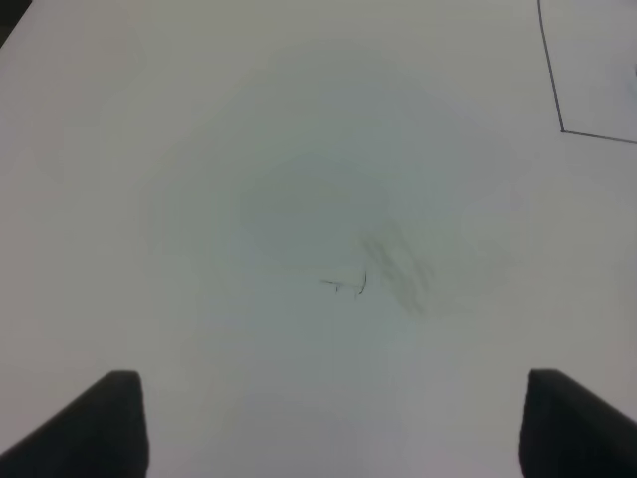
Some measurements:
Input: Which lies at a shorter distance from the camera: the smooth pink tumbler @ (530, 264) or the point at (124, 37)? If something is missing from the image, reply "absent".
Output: absent
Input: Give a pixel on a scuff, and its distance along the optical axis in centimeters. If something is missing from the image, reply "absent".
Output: (399, 269), 40.8 cm
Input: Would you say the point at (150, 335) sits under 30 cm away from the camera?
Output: no
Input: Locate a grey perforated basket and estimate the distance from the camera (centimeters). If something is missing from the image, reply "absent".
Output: absent
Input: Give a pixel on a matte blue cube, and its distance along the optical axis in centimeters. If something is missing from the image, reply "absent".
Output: absent
